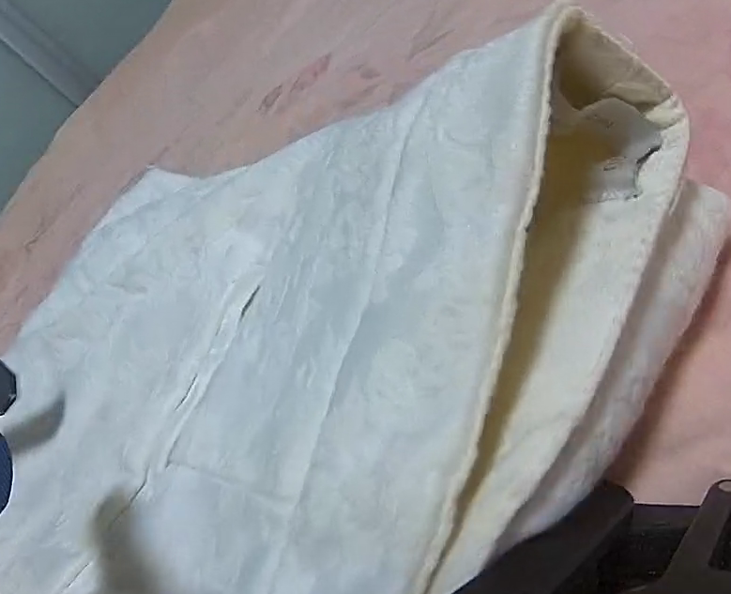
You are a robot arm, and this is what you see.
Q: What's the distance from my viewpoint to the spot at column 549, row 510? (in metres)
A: 0.082 metres
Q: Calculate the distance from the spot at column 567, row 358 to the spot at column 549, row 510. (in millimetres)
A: 19 millimetres
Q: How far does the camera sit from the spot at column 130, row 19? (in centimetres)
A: 115.4 centimetres
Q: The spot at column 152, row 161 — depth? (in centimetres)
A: 46.3 centimetres
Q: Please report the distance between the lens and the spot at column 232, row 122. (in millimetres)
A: 412 millimetres
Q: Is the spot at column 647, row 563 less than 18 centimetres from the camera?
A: yes
